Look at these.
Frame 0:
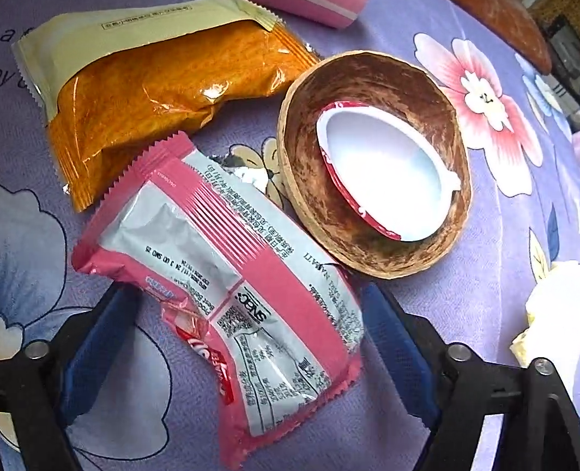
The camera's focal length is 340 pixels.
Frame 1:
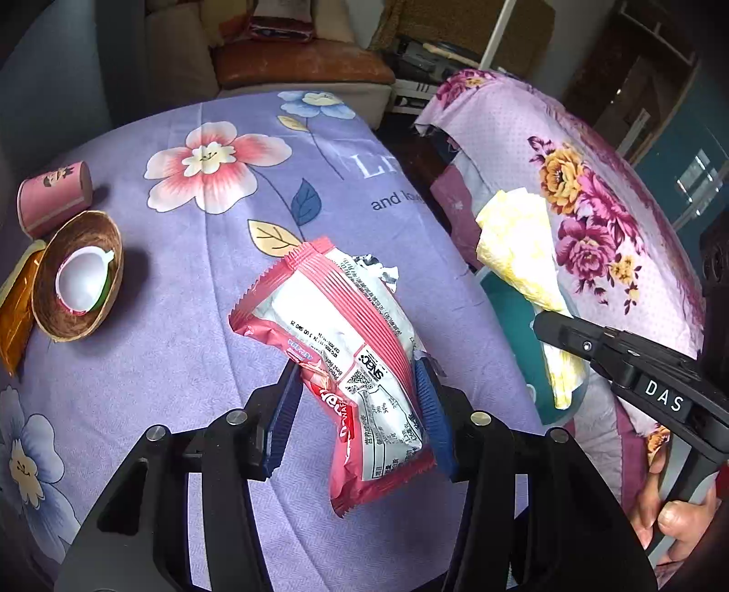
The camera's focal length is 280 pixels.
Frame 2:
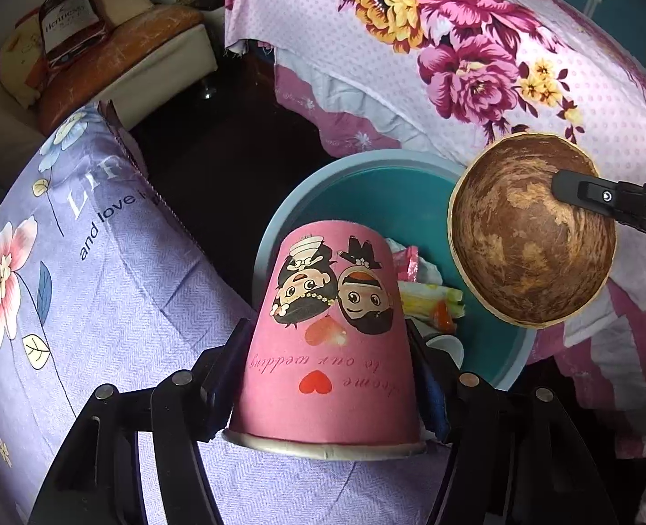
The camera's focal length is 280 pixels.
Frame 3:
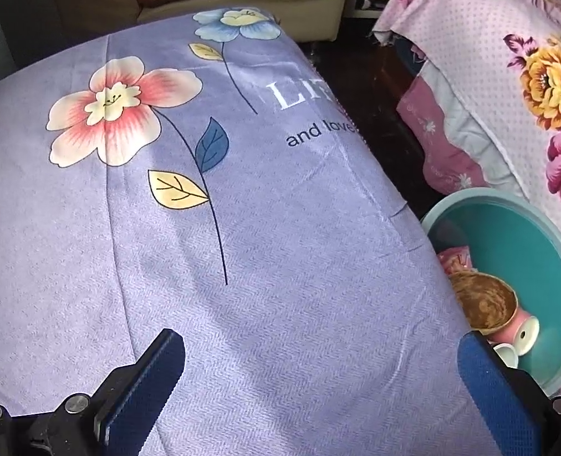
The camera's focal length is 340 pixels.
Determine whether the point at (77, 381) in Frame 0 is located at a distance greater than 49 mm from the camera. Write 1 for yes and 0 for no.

1

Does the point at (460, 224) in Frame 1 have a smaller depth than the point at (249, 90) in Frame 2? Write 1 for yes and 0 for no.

1

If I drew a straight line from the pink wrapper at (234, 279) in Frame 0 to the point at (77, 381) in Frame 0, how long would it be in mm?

51 mm.

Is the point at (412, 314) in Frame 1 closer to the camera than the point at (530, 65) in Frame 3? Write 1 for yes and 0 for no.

1

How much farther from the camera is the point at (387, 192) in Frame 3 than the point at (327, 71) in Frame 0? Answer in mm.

116 mm.

